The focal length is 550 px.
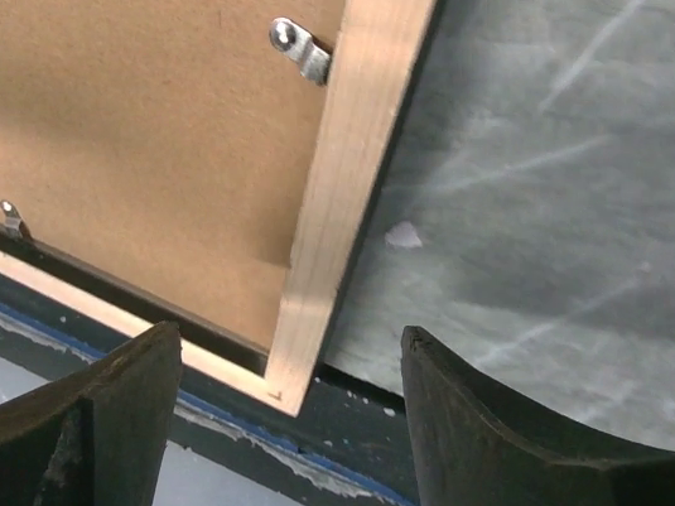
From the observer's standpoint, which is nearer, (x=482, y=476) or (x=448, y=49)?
(x=482, y=476)

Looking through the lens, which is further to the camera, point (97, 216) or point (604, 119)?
point (97, 216)

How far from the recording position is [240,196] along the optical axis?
154 millimetres

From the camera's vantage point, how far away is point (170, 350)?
13.2cm

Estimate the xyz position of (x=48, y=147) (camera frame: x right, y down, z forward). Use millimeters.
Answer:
(-92, -34, 169)

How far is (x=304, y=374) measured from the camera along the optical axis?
179mm

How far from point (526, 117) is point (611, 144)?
0.02 m

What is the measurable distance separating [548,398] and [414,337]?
71 mm

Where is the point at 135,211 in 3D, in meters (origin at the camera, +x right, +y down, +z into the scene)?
(-0.065, -0.013, 0.174)

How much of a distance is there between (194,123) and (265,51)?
0.03m

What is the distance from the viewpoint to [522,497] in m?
0.06

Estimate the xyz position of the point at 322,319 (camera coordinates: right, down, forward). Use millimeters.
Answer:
(-5, 19, 159)

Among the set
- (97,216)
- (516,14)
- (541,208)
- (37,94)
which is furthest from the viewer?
(97,216)

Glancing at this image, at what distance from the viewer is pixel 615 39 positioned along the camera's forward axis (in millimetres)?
106

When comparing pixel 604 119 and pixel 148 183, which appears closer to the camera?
pixel 604 119

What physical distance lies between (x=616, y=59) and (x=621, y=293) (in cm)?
6.0

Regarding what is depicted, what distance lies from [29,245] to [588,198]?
0.20 meters

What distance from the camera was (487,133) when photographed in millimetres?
127

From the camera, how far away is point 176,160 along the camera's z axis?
15.3 cm

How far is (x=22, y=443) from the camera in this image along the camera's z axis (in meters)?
0.07

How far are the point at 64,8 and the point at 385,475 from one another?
0.21m

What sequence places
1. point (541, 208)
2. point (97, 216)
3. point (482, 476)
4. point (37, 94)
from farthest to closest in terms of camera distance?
1. point (97, 216)
2. point (37, 94)
3. point (541, 208)
4. point (482, 476)

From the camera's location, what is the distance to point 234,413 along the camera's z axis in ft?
0.84
